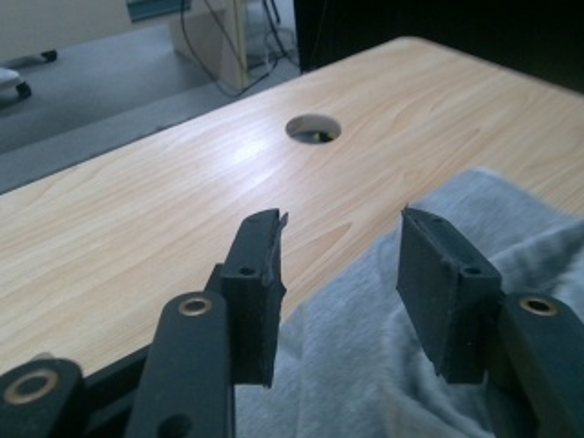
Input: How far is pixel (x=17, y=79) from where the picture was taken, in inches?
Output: Roughly 61.0 inches.
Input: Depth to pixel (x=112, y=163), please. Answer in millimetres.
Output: Roughly 317 millimetres.
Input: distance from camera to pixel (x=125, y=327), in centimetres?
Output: Roughly 21.4 centimetres.
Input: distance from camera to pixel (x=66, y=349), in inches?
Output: Roughly 8.1 inches.
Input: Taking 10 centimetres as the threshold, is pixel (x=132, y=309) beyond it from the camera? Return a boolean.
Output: True
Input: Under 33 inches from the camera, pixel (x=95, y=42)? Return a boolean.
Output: False
